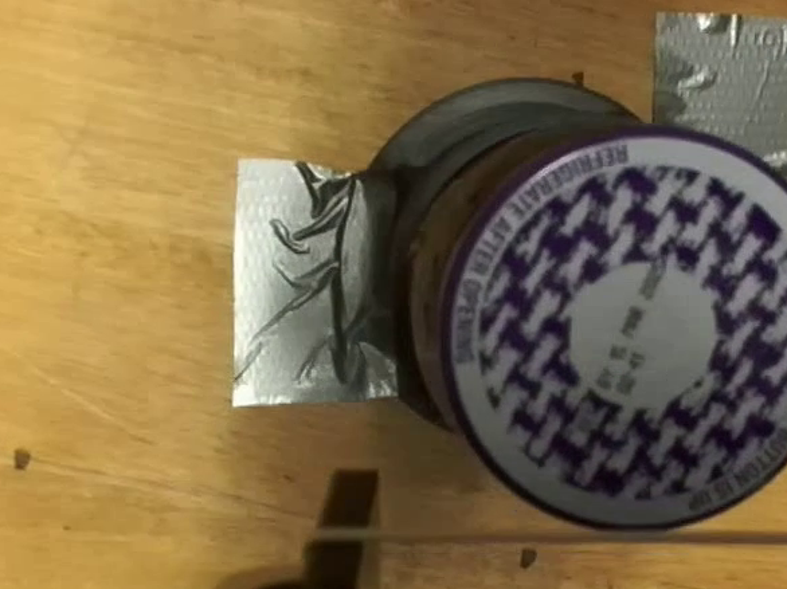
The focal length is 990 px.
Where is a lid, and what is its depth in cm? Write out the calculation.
Position in the image: (641, 298)
Opposite edges: (642, 126), (642, 527)
Size in the image = 527 - 126 = 401 px
Physical size ≈ 6.4 cm
Depth = focal length * physical size / size in the image = 990 * 6.4 / 401 = 15.8 cm
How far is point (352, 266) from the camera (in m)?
0.281
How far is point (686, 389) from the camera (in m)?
0.159
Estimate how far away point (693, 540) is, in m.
0.305
